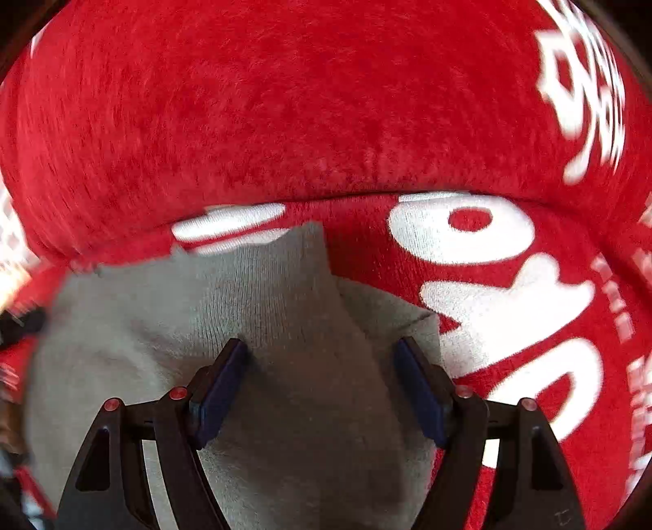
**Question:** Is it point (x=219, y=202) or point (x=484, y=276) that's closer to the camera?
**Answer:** point (x=484, y=276)

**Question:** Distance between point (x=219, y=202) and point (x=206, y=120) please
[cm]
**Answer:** 7.2

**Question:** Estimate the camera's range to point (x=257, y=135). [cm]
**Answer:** 11.9

